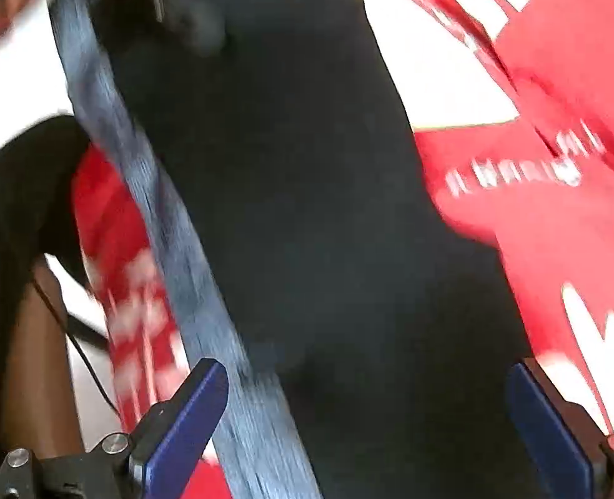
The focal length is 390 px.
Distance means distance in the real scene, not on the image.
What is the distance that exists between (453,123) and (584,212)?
16.3 cm

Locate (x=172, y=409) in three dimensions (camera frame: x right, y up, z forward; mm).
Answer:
(-34, -38, 84)

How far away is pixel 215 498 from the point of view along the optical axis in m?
0.187

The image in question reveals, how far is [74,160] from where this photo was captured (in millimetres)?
353

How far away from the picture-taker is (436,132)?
356 millimetres

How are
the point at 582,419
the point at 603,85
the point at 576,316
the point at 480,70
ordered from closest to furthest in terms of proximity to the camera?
the point at 582,419 < the point at 576,316 < the point at 603,85 < the point at 480,70

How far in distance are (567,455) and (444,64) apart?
0.442 metres

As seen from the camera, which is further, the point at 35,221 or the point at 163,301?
the point at 35,221

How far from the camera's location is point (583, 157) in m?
0.346

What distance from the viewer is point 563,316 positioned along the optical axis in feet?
0.773

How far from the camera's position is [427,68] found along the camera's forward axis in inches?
15.34

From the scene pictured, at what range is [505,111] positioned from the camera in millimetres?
367

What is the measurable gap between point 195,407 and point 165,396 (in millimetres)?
162

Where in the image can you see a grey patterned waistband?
(157, 208)

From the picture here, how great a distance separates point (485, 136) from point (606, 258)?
180 millimetres

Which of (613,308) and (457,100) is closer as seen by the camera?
(613,308)

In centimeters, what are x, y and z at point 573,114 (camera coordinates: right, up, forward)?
(30.1, 16.2, 34.6)

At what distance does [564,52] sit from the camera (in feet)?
1.055
